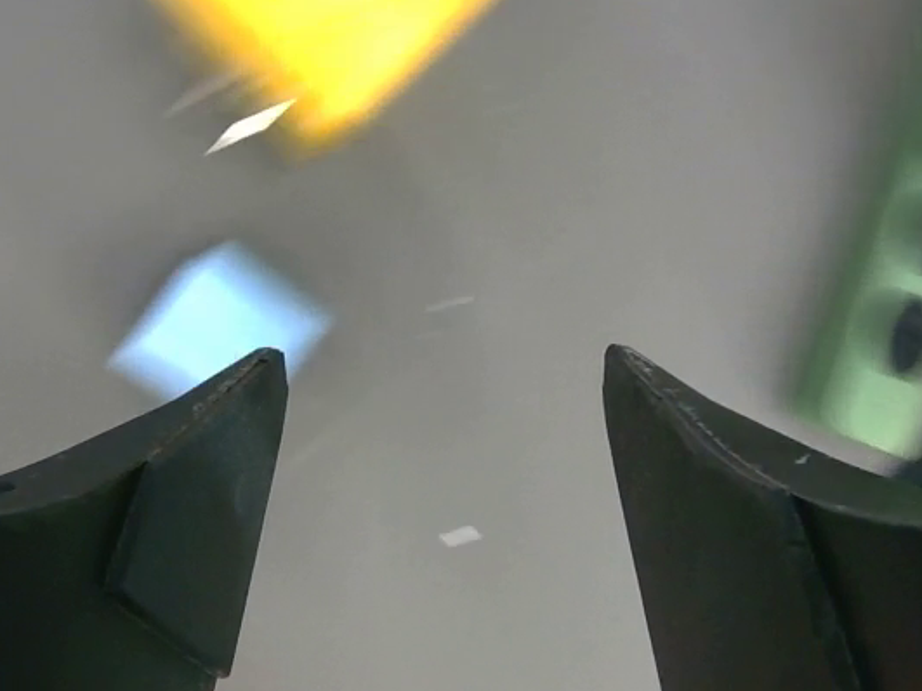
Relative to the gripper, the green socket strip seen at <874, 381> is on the right.
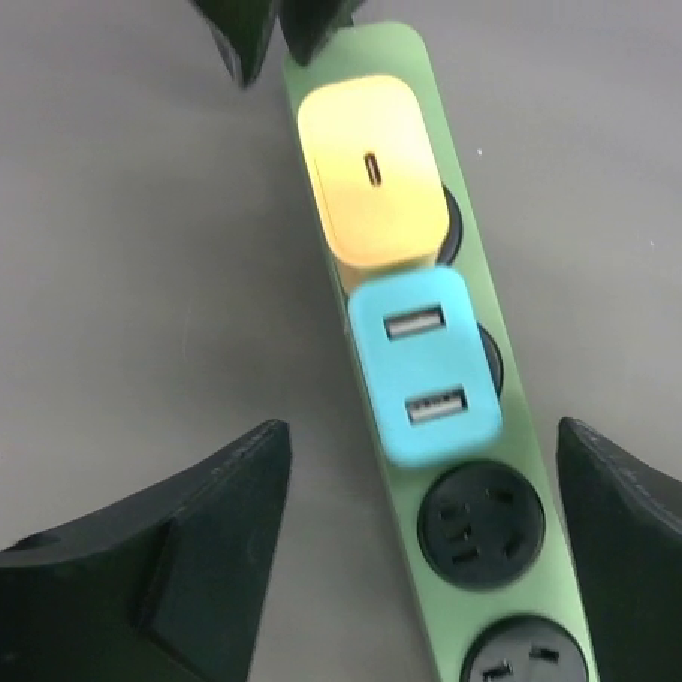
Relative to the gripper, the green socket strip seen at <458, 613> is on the right.
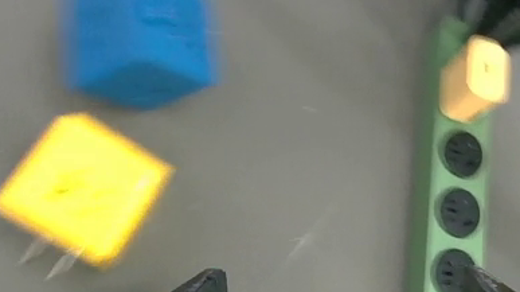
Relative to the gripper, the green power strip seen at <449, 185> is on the right.
